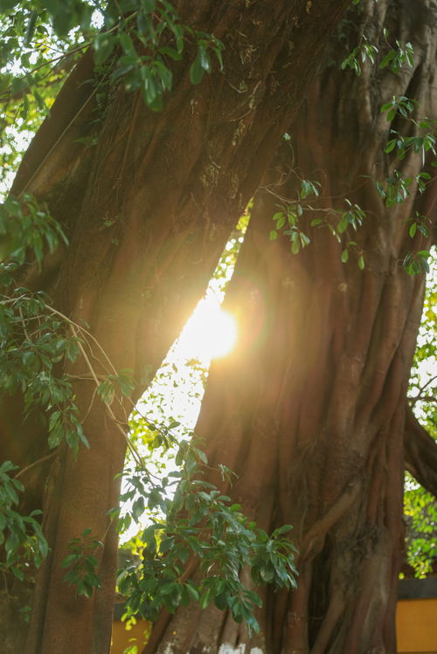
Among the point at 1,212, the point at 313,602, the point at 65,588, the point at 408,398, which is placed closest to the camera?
the point at 1,212

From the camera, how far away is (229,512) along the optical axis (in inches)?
88.2

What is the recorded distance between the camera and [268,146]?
2.86 metres

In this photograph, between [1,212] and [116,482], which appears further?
[116,482]

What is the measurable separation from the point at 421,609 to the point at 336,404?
165 centimetres

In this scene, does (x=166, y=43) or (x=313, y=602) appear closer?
(x=166, y=43)

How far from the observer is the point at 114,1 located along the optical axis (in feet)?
5.53

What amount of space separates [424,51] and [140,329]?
3.77m

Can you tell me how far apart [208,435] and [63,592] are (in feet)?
8.73

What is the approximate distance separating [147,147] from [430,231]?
8.62ft

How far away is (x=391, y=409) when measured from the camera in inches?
195

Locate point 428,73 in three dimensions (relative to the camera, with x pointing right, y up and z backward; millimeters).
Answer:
(1443, 1740, -5469)

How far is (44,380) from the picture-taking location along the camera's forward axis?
216cm

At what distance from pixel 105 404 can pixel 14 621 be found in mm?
1082

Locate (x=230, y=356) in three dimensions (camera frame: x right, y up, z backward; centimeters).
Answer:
(8, -19, -522)

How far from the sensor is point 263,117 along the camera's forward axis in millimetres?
2785

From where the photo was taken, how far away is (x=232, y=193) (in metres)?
2.80

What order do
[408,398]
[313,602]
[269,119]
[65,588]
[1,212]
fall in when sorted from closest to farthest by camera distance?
[1,212] < [65,588] < [269,119] < [313,602] < [408,398]

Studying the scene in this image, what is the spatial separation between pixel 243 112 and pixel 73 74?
1266mm

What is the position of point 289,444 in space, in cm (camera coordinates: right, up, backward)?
(43, -70, -477)

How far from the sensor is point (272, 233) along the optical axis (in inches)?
147

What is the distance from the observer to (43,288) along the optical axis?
313 centimetres
